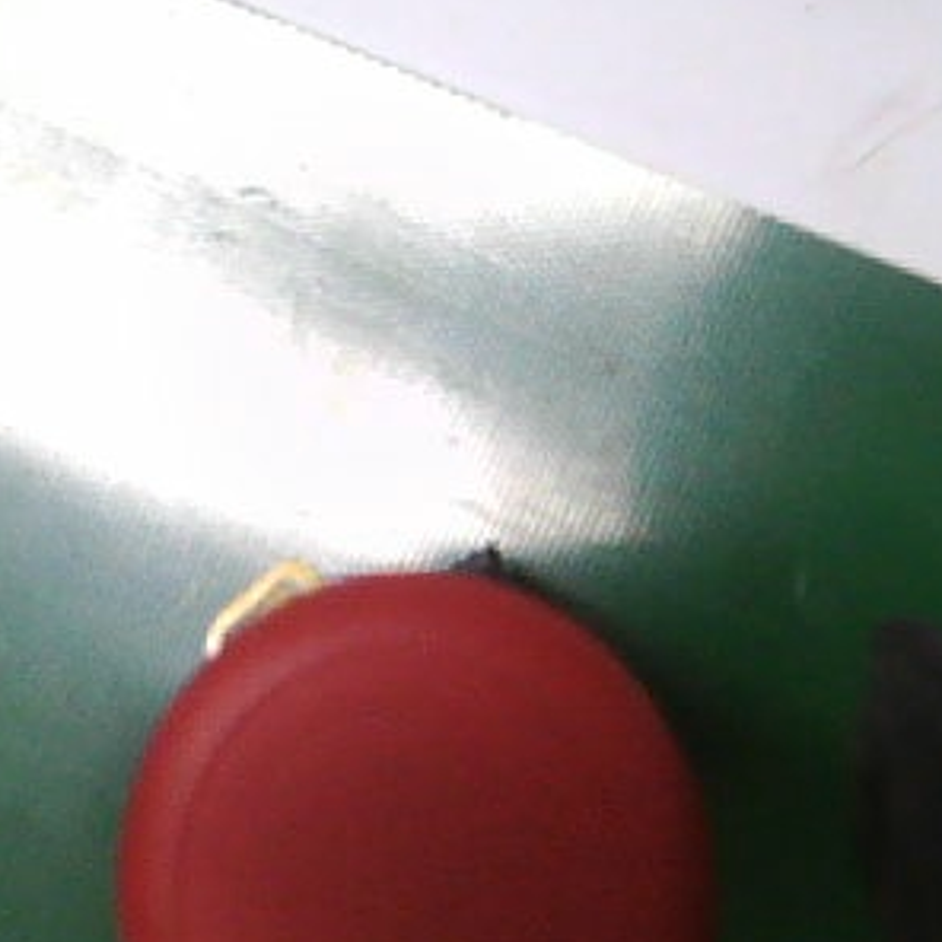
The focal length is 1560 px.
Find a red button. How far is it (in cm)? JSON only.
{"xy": [421, 886], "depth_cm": 11.8}
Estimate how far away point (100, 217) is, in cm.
18.8
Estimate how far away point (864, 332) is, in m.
0.173
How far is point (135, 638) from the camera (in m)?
0.177
